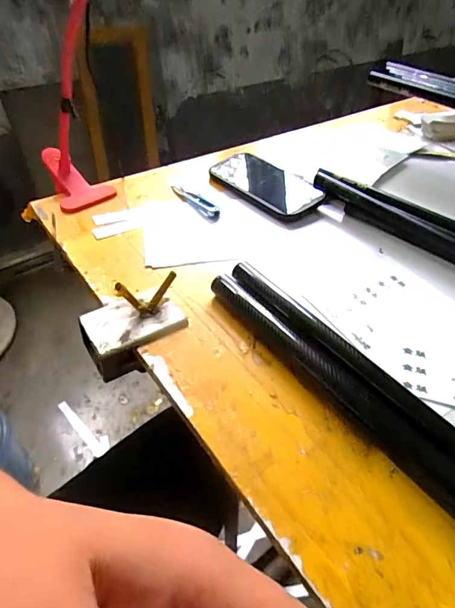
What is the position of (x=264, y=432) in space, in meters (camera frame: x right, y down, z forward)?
(0.028, 0.093, 0.307)

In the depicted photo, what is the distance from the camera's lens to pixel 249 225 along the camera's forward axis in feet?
1.62

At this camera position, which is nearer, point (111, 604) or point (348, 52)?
point (111, 604)

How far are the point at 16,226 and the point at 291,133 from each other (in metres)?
1.06

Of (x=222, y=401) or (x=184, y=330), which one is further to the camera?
(x=184, y=330)

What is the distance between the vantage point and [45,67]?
1255 mm

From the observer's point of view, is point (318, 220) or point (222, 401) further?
point (318, 220)

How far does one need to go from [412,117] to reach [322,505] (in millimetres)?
716

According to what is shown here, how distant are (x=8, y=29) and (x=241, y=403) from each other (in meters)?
1.38

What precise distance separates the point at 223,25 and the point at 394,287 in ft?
4.63

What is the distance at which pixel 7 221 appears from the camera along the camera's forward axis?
1.38 metres

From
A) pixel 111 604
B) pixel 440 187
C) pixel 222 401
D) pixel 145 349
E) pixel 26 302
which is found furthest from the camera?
pixel 26 302

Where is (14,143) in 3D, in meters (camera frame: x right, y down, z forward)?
(-0.674, -0.510, 1.317)

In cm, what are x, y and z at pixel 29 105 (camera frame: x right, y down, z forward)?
(-60.8, -61.4, 127.0)

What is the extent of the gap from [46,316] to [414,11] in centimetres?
219.0

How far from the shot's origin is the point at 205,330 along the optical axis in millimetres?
374

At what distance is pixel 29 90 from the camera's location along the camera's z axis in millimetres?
1256

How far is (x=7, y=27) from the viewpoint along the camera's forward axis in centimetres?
117.7

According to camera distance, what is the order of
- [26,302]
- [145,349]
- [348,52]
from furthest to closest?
[348,52]
[26,302]
[145,349]

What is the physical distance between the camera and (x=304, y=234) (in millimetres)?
497

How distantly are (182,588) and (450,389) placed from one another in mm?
292

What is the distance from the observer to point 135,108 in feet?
5.17

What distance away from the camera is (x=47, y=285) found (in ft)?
4.96
